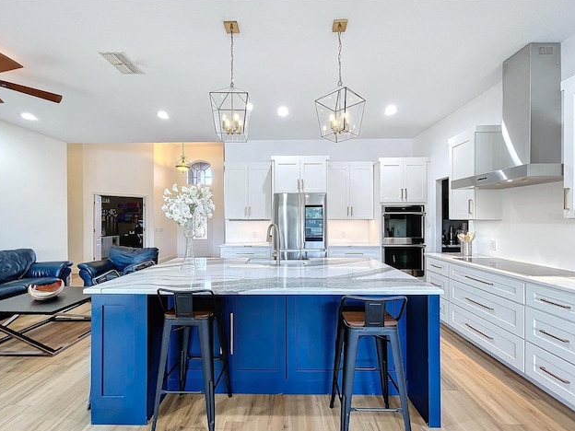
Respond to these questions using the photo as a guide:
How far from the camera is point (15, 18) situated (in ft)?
7.46

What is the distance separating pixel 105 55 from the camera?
2.76m

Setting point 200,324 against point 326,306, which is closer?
point 200,324

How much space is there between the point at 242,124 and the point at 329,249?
3018 mm

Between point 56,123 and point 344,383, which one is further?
point 56,123

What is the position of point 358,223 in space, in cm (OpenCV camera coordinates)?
(134, 15, 556)

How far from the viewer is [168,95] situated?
3664 mm

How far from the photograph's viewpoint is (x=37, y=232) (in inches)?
212

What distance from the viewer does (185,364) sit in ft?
7.32

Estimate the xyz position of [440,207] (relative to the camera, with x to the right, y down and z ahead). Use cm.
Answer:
(240, -12, 467)

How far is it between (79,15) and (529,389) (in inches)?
179

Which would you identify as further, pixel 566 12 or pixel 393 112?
pixel 393 112

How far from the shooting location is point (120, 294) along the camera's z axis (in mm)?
1938

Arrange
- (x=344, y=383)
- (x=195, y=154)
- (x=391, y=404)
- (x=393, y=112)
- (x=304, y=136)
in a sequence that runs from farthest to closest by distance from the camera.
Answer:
(x=195, y=154) → (x=304, y=136) → (x=393, y=112) → (x=391, y=404) → (x=344, y=383)

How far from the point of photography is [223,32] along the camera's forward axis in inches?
95.5

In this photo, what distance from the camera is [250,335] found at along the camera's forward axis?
2258 millimetres

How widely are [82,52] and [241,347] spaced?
296 centimetres

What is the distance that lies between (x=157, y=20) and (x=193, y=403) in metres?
2.92

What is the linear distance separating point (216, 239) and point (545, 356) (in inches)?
341

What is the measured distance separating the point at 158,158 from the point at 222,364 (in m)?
8.02

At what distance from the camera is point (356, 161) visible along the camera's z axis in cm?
538

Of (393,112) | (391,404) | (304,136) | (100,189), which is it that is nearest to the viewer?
(391,404)

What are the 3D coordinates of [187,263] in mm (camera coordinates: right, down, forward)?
(-901, 436, 2682)
